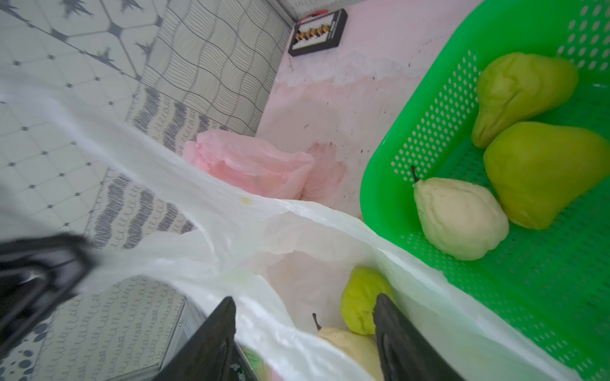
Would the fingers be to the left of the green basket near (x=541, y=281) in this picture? yep
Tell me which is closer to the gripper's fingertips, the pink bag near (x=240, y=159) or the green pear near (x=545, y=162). the green pear
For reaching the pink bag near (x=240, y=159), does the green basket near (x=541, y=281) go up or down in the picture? up
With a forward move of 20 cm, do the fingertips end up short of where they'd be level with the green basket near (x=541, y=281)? nope
